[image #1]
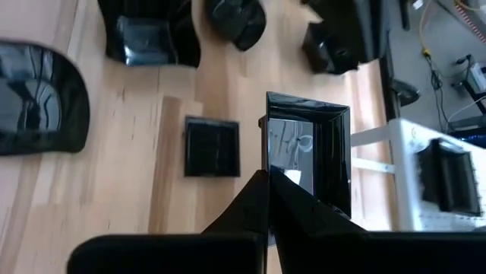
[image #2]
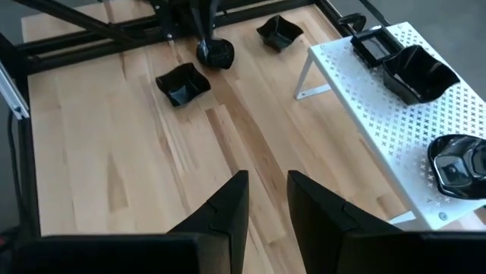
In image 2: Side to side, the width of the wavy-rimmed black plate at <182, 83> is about 8.4 centimeters.
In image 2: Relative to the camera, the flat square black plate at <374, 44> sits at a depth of 40.0 centimeters.
